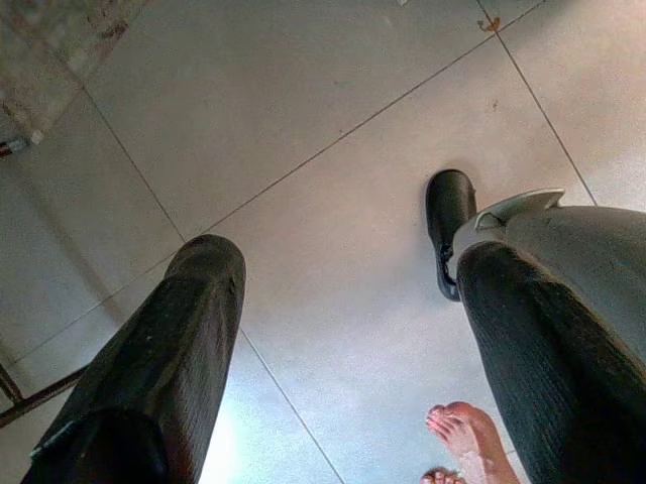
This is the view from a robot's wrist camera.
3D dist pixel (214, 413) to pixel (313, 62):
0.59 m.
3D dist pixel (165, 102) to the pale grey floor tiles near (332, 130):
0.27 m.
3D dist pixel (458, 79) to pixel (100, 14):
0.56 m.
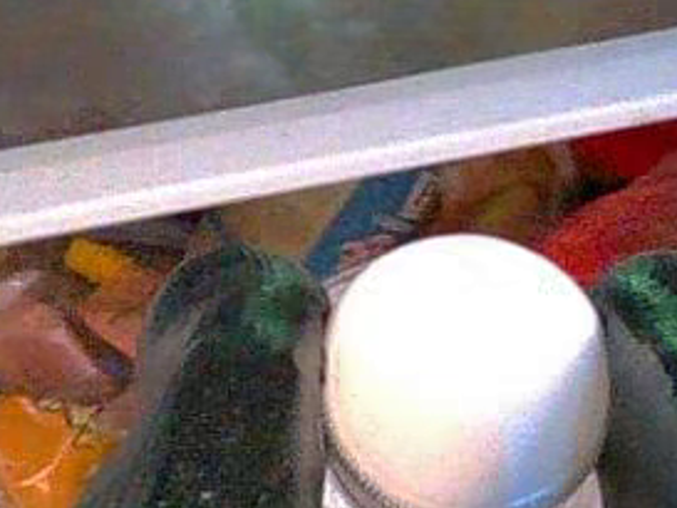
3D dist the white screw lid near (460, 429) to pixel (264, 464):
0.02 m.
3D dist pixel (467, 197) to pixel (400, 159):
0.13 m.
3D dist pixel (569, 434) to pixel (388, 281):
0.02 m.
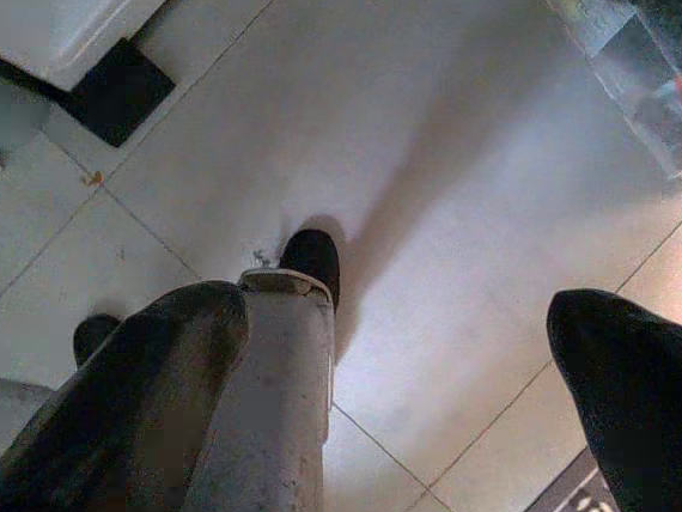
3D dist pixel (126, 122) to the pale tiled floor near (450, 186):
0.41 m.
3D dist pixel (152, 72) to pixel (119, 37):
0.05 m.
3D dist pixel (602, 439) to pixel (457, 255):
0.54 m.
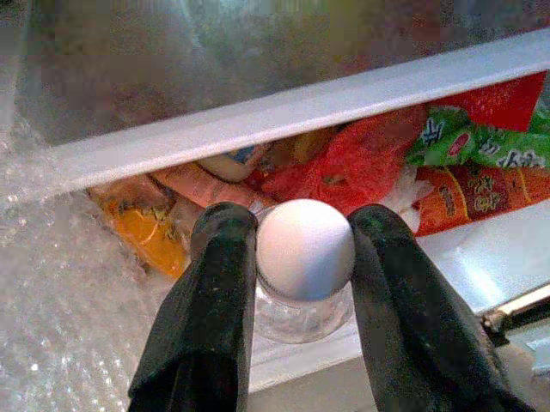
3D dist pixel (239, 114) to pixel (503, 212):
0.35 m.
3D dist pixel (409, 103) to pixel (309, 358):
0.48 m.
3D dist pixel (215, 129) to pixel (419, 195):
0.25 m.
